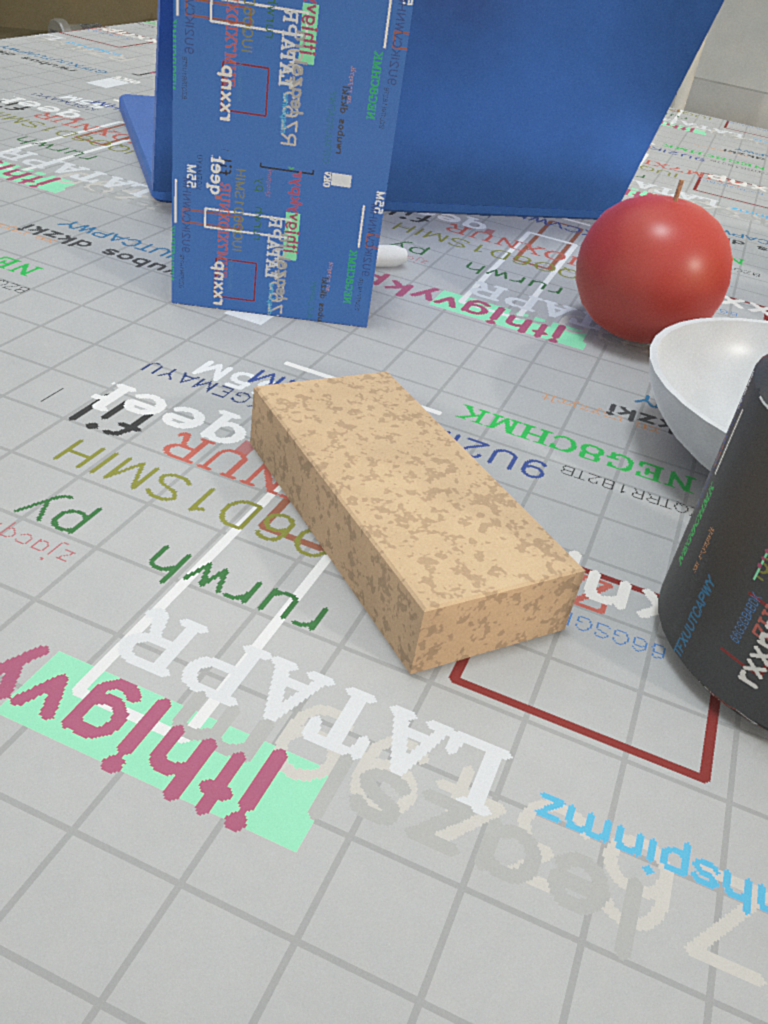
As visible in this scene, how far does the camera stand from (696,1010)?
0.634ft

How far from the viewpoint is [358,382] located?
1.138 feet

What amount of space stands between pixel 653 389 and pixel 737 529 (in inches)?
5.35

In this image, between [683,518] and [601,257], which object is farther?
[601,257]

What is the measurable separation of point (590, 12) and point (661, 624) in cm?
40.7

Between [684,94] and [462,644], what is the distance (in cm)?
239.5

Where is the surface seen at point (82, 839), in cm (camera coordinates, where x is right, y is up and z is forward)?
(-6.8, -7.4, 20.5)

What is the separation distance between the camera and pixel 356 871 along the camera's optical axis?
0.683 feet

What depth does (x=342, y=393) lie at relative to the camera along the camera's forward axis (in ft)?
1.109

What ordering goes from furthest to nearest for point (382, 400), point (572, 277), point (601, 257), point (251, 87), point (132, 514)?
point (572, 277) → point (601, 257) → point (251, 87) → point (382, 400) → point (132, 514)

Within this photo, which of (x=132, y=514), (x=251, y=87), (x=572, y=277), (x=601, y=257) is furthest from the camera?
(x=572, y=277)

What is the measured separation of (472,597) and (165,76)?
38.3 cm

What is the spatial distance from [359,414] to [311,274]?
0.135m

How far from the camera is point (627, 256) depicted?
1.447ft

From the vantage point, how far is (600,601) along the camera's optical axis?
0.989 ft

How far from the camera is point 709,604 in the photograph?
260mm

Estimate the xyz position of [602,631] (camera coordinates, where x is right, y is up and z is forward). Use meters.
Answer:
(0.070, -0.038, 0.289)

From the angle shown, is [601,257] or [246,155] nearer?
[246,155]

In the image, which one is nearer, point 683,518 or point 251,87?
point 683,518

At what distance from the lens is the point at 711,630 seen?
261mm

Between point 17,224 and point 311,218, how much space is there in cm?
18.6

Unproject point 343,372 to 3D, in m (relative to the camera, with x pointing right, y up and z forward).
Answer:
(-0.018, 0.063, 0.408)

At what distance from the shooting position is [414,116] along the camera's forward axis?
552mm
